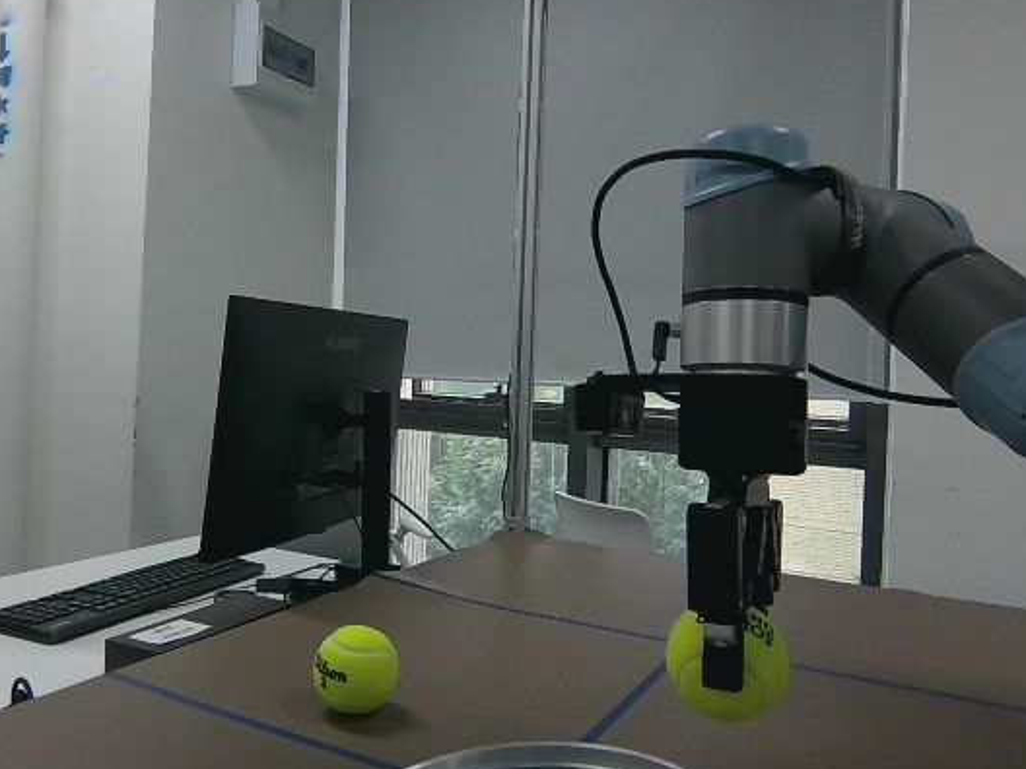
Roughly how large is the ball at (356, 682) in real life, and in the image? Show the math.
Physical size ≈ 6.6 cm
Edges: (356, 626), (356, 713)
Size in pixels = 713 - 626 = 87 px
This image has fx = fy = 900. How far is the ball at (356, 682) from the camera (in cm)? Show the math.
Depth = focal length * physical size / size in pixels = 900 * 6.6 / 87 = 68.3 cm
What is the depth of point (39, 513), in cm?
253.1
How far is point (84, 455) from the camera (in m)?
2.458
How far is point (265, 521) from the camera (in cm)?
115.6
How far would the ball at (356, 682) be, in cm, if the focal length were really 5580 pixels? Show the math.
Depth = focal length * physical size / size in pixels = 5580 * 6.6 / 87 = 423.3 cm
